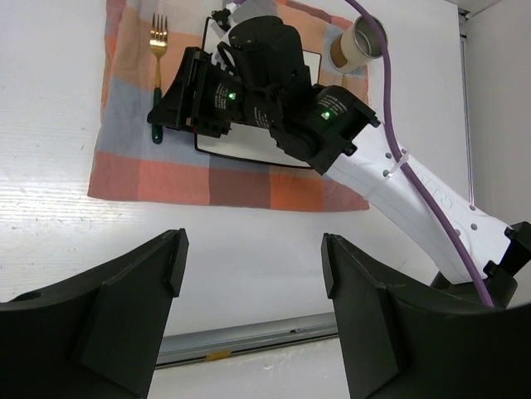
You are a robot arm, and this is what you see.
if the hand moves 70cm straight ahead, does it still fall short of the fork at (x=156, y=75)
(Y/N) N.
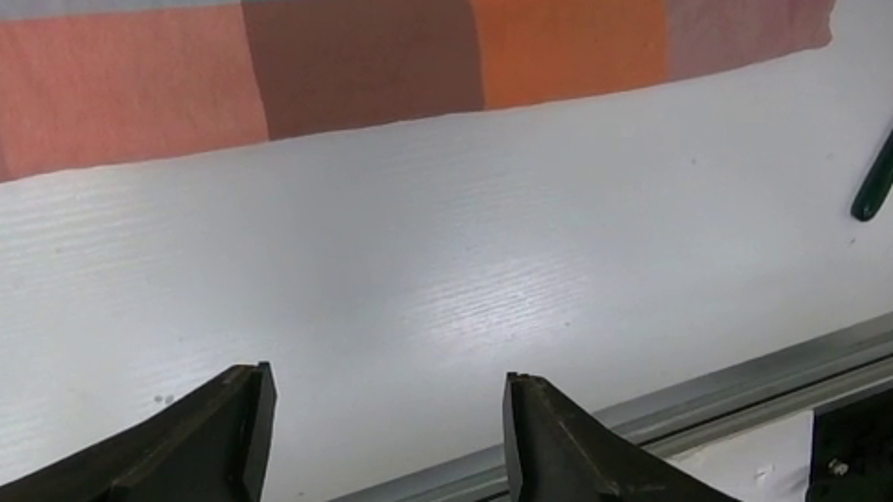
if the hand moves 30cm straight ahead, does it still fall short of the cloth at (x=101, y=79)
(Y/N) N.
